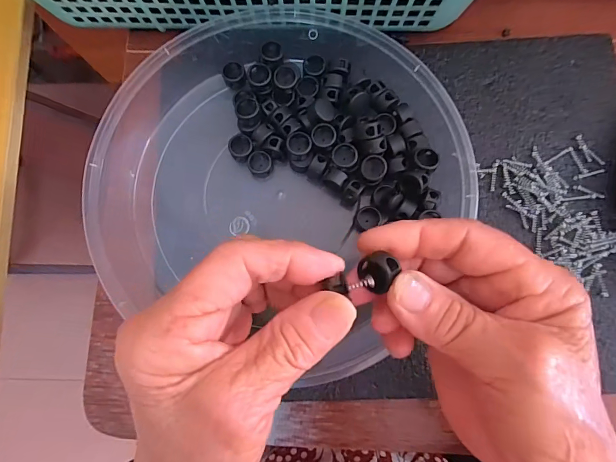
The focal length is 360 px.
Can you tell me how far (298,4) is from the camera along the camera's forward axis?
9.59 inches

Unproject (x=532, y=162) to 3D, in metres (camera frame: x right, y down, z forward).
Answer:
(0.155, -0.048, 0.253)

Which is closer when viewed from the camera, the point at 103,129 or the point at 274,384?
the point at 274,384

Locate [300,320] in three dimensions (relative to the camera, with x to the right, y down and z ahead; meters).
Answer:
(-0.003, 0.034, 0.138)

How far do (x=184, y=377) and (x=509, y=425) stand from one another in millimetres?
119

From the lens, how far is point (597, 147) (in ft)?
0.841

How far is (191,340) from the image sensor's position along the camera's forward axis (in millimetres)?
118

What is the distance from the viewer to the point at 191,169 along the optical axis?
279 millimetres

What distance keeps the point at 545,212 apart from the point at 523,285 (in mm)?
129

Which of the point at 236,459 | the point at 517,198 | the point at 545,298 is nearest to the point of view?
the point at 236,459

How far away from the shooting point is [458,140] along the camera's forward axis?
225 millimetres

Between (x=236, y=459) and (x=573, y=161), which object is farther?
(x=573, y=161)

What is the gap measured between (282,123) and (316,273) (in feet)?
0.453

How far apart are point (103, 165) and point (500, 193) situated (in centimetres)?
26.7

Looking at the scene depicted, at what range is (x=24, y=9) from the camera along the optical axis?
28.8 centimetres

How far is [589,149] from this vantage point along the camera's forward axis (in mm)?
255

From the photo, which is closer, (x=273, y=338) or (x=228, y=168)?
(x=273, y=338)

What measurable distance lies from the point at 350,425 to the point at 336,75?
0.239 meters

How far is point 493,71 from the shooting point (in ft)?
0.881

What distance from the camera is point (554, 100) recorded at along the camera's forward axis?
0.264 metres

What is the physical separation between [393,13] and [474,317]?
0.214m

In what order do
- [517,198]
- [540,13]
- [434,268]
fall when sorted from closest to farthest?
[434,268] → [517,198] → [540,13]

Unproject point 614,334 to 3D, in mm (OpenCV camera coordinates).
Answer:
(193, 65, 236)
